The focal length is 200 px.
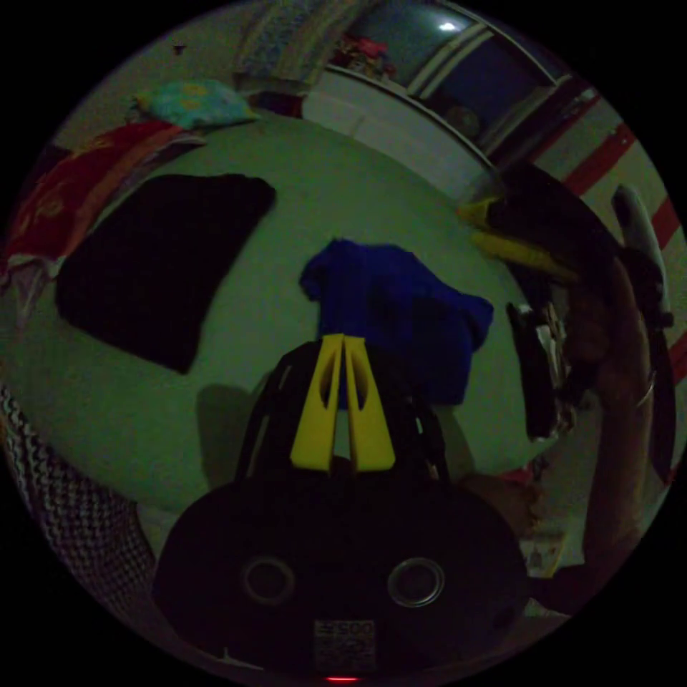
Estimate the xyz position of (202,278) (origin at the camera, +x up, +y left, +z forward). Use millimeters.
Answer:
(79, 158, 182)

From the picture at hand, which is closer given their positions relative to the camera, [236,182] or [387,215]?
[236,182]

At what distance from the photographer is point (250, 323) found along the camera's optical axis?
199 millimetres

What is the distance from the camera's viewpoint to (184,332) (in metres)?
0.163

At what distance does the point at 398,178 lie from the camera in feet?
2.131

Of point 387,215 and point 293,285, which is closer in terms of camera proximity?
point 293,285

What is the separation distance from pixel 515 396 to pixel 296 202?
0.645 meters

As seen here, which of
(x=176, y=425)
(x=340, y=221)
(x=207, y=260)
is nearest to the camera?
(x=176, y=425)

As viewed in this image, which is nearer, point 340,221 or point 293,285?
point 293,285

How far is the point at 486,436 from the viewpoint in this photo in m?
0.301

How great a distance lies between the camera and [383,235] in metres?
0.360

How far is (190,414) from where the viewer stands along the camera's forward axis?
0.155 metres

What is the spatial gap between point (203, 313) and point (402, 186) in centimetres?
82.0

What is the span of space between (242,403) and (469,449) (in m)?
0.339

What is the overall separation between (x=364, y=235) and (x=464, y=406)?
1.135 ft

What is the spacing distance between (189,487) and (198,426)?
0.069 metres

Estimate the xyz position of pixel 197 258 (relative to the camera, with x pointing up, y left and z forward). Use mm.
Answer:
(104, 170, 181)

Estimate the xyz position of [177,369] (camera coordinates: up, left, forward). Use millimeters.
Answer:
(-20, 161, 154)

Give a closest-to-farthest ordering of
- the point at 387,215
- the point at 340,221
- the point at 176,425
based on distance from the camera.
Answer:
the point at 176,425
the point at 340,221
the point at 387,215

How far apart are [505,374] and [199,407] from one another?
57.6cm

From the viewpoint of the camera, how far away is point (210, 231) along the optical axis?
19.4 cm

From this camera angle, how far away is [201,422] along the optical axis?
15.6 cm

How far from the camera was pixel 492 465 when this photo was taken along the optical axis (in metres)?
0.294
